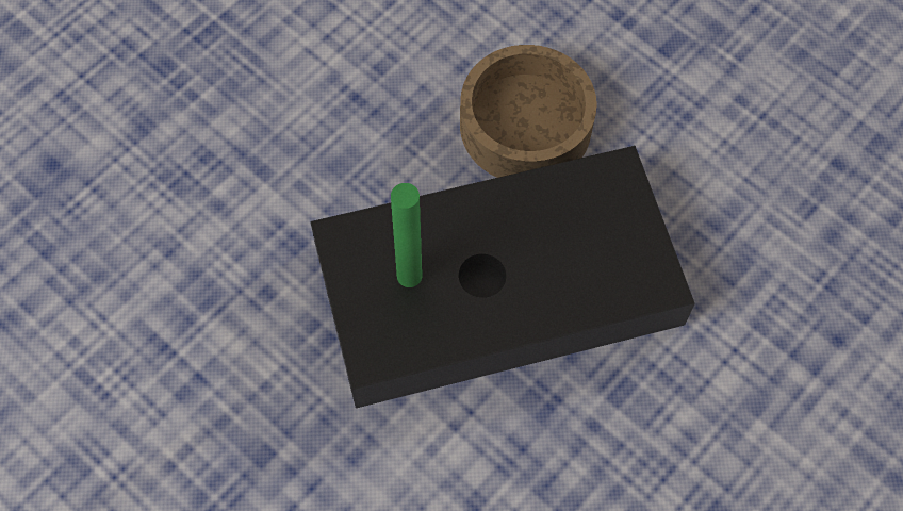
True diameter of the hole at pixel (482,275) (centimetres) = 2
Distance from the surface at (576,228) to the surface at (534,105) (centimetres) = 7
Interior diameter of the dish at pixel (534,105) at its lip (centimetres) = 5
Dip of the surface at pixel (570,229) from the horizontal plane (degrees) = 0
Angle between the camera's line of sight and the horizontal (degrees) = 65
